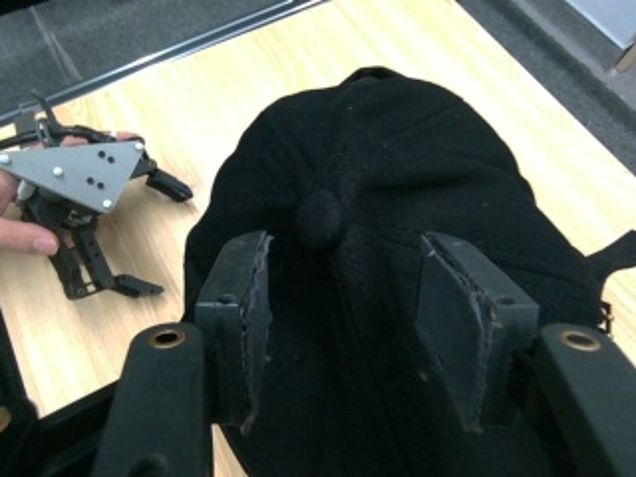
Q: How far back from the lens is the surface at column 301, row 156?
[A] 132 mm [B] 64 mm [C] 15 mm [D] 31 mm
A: A
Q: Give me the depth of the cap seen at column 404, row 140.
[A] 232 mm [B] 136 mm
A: B
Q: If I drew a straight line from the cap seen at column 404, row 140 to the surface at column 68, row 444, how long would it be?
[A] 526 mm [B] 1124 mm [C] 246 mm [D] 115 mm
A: D
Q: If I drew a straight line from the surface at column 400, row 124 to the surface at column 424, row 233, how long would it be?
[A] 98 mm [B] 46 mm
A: B
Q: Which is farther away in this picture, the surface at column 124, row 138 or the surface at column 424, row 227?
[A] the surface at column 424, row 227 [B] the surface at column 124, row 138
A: B
